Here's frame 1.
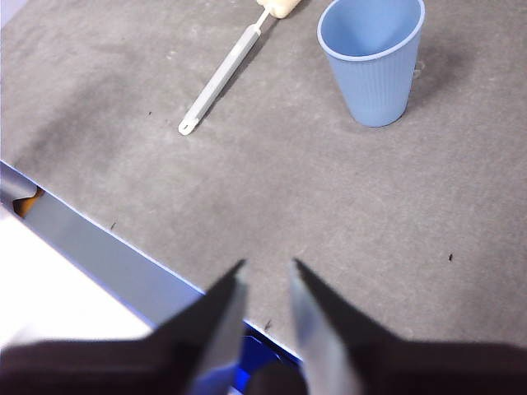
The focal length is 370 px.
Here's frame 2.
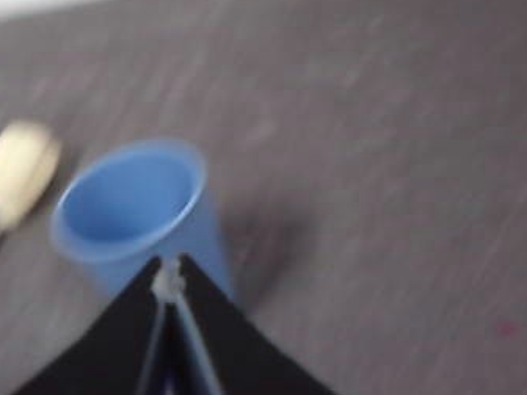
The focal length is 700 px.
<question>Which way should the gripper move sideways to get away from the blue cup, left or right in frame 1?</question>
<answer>left</answer>
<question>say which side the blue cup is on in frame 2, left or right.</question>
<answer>left</answer>
